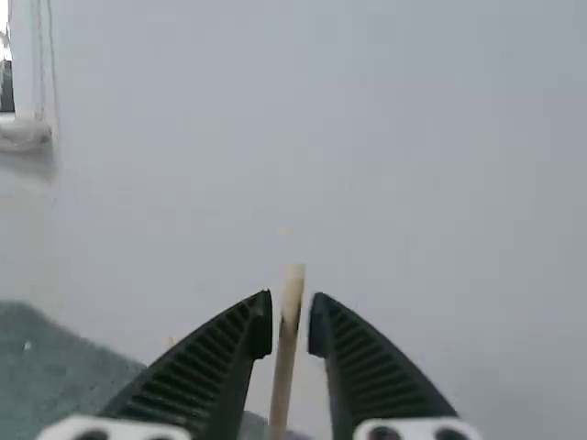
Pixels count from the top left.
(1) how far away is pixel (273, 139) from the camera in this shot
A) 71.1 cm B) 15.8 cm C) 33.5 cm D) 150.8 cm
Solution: C)
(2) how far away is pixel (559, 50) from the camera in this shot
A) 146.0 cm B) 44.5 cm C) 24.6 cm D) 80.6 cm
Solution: C)
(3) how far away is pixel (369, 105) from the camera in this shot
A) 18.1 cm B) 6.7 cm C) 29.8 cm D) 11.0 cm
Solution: C)
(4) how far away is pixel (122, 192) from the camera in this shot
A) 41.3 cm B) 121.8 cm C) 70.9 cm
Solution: A)
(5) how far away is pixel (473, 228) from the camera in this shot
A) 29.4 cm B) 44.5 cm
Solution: A)
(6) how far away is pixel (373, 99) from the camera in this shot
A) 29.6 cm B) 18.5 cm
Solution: A)
